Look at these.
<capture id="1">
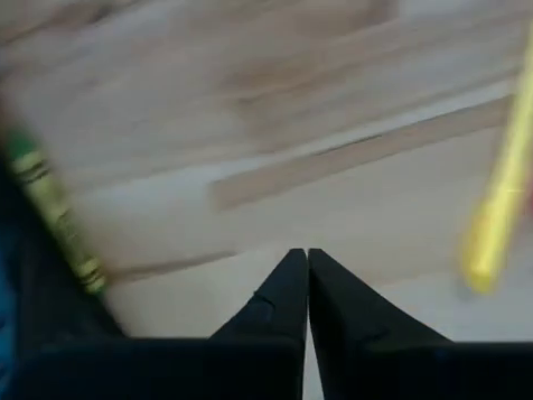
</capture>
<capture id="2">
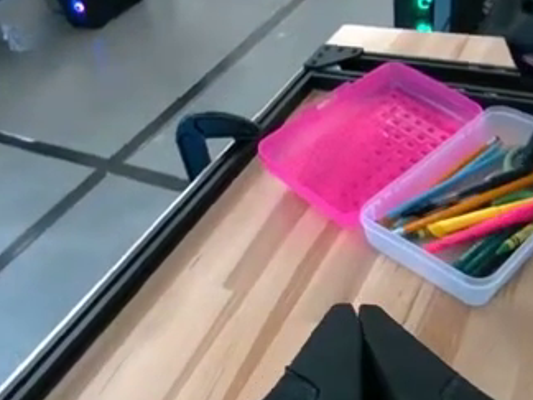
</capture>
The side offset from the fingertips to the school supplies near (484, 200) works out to 14 cm right.
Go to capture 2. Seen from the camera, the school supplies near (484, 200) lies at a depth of 47 cm.
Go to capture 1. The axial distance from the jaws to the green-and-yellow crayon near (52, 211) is 6 cm.
